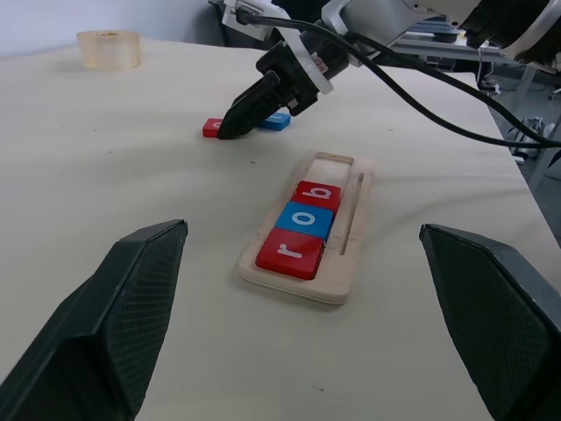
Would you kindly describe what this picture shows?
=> A robot arm reaches toward loose blocks on a pale table, while a wooden tray holding red and blue lettered blocks sits between two dark gripper fingers.
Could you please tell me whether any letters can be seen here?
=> Yes, there are letters.
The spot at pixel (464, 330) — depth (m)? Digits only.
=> 0.080
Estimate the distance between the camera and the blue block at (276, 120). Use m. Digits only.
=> 0.381
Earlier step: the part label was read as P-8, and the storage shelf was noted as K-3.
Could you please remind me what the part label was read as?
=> The part label was read as P-8.
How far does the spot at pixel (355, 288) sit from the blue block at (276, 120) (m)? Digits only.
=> 0.239
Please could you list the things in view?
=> Wooden tray, red and blue blocks, robot arm, black cable, roll of tape, table, gripper fingers
